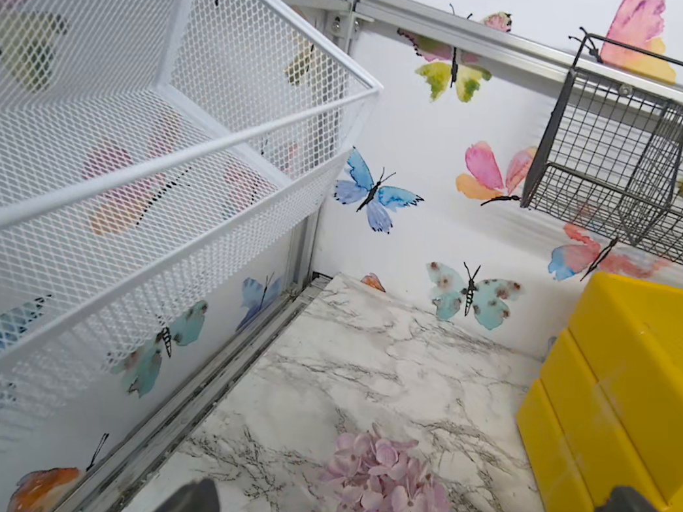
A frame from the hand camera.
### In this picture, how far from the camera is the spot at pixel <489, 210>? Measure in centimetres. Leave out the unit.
58.9

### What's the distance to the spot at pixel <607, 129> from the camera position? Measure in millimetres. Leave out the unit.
466

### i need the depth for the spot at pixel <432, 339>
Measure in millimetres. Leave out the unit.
649

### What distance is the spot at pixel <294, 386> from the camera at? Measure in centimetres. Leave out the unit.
53.0

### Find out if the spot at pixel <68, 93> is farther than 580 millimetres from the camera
no

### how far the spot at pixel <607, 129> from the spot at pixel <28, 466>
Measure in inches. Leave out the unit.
25.2

